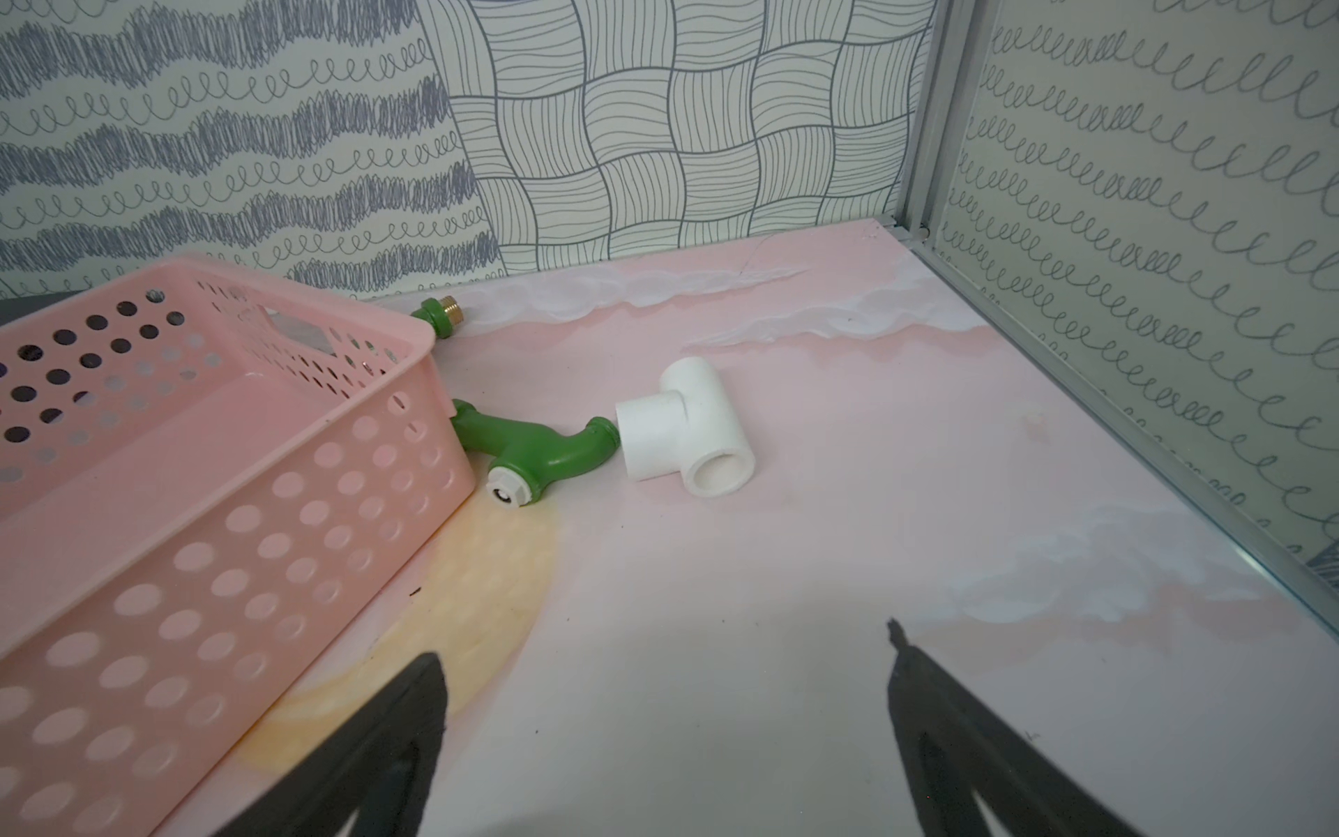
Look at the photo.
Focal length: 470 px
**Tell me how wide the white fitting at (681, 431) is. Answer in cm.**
Looks like 5.7 cm.

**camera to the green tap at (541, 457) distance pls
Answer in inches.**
Around 9.2 in.

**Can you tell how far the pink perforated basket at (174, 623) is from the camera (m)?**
About 0.143 m.

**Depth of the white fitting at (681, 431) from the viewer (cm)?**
Estimated at 21.9 cm.

